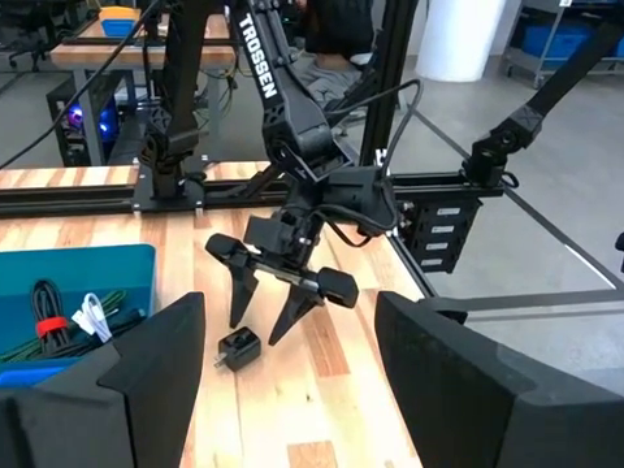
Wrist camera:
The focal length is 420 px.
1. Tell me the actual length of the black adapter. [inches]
Roughly 2.3 in.
